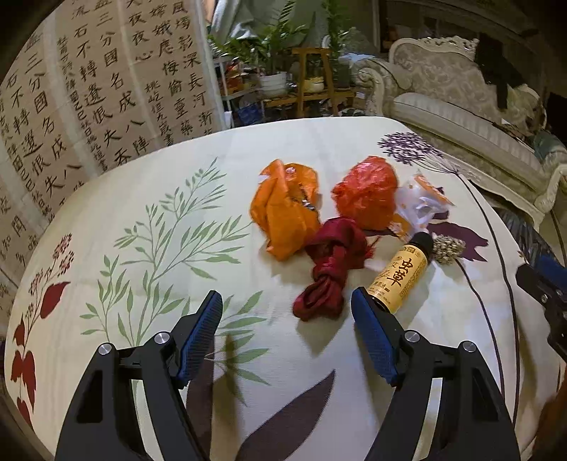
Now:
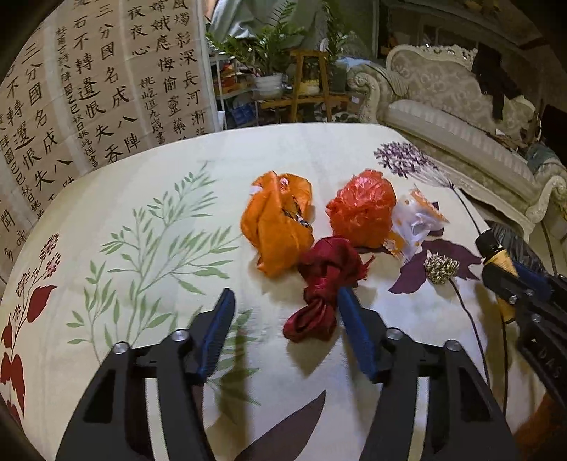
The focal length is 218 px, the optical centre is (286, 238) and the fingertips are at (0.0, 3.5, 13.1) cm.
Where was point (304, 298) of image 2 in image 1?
[312, 277]
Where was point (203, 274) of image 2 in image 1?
[215, 260]
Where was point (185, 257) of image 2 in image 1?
[197, 246]
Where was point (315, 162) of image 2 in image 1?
[321, 153]
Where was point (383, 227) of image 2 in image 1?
[387, 209]
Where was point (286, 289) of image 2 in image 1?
[295, 271]
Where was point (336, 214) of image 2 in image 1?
[341, 198]
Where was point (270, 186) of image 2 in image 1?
[276, 173]
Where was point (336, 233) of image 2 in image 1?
[342, 215]
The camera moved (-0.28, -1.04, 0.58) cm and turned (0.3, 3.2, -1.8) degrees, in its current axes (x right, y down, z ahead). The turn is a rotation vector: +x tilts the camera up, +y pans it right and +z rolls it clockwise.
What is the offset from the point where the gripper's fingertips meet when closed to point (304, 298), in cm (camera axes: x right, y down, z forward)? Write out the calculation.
Match in image 1: (312, 277)
Lens distortion: small
With the camera's turn undone = (312, 277) rotated by (-0.3, -3.2, 1.8) degrees = (298, 279)
Parallax in y = 279 - 298 = -19 px
Pixels from centre = 279 - 238 = 41 px
Depth = (focal length · move down - pixels from centre · move ahead) / parallax = (218 · (-1.04) - 41 · 0.58) / (-19) = (-226.72 - 23.78) / (-19) = -250.5 / (-19) = 13.2 cm
Right of the camera ≈ 1.1 cm
Down from the camera ≈ 3.8 cm
From the fingertips = (right, down, depth) - fingertips = (1.1, 3.8, 13.2) - (0.0, 3.5, 13.1) = (1.1, 0.3, 0.1) cm
Is that point where the fingertips would close? yes
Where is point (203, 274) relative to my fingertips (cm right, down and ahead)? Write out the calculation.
Match in image 1: (215, 260)
Lens distortion: small
With the camera's turn undone = (215, 260) rotated by (-0.3, -3.2, 1.8) degrees = (201, 259)
Parallax in y = 259 - 274 = -15 px
Pixels from centre = 259 - 238 = 21 px
Depth = (focal length · move down - pixels from centre · move ahead) / parallax = (218 · (-1.04) - 21 · 0.58) / (-15) = (-226.72 - 12.18) / (-15) = -238.9 / (-15) = 15.9 cm
Right of the camera ≈ -6.4 cm
Down from the camera ≈ 2.8 cm
From the fingertips = (right, down, depth) - fingertips = (-6.4, 2.8, 15.9) - (0.0, 3.5, 13.1) = (-6.4, -0.7, 2.8) cm
Is that point where the fingertips would close? no
